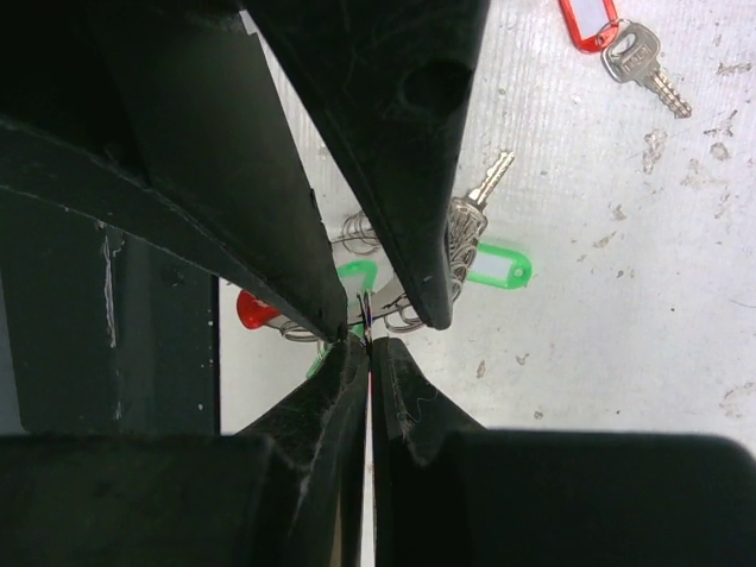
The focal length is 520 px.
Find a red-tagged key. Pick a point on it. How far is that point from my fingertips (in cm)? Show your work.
Where the fingertips would meet: at (368, 344), depth: about 14.9 cm
Red-tagged key: at (580, 20), depth: about 24.4 cm
Forward = object depth - fingertip depth = 24.4 - 14.9 = 9.5 cm
Right of the fingertips: about 9.9 cm
Down from the fingertips: about -14.2 cm
Straight-line distance = sqrt(forward^2 + right^2 + down^2) = sqrt(9.5^2 + 9.9^2 + (-14.2)^2) = 19.7 cm
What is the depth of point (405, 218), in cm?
8.4
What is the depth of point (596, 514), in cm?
3.1
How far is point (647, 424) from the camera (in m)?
0.299
